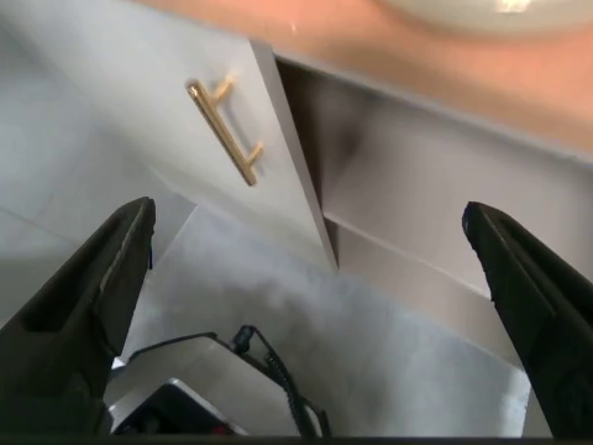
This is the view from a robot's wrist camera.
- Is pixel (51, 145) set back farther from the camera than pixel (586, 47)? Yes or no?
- Yes
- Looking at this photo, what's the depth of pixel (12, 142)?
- 51.2 cm
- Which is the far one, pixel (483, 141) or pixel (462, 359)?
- Pixel (462, 359)
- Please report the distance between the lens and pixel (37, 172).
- 56.2 cm
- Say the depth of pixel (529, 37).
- 16.3 cm
